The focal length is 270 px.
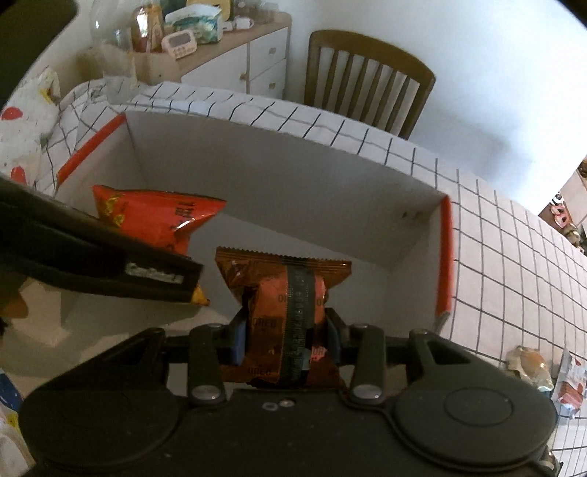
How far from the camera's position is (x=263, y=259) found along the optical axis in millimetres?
137

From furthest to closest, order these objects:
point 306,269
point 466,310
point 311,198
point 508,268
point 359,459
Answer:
1. point 508,268
2. point 466,310
3. point 311,198
4. point 306,269
5. point 359,459

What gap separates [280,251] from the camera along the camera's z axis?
0.237 metres

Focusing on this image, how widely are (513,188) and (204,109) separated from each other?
3.812 ft

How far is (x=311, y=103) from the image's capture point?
36.06 inches

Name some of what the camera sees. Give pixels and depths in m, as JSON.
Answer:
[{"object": "brown packet", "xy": [286, 305], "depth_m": 0.119}]

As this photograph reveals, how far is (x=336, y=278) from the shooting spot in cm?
13.8

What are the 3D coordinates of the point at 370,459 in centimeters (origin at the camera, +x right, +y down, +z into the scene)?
(1.5, 3.7, 3.7)

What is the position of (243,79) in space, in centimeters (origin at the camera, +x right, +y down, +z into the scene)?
(-11.9, -45.7, 61.8)

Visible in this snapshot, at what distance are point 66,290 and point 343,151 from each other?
0.253 m

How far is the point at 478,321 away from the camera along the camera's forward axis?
0.217 meters

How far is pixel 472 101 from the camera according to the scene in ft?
2.201

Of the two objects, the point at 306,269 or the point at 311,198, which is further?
the point at 311,198

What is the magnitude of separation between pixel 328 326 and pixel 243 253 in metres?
0.057

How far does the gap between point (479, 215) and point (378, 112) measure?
26.52 inches

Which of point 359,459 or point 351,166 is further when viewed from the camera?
point 351,166

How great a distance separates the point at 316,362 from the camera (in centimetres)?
11.4

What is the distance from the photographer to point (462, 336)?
0.208 m
